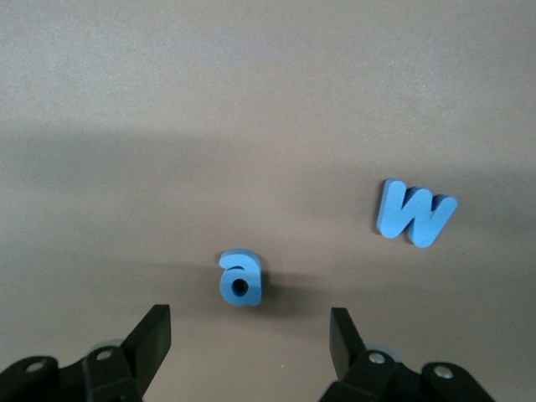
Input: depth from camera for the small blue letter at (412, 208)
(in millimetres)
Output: approx. 174 mm
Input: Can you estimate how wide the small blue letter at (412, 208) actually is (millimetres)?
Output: approx. 36 mm
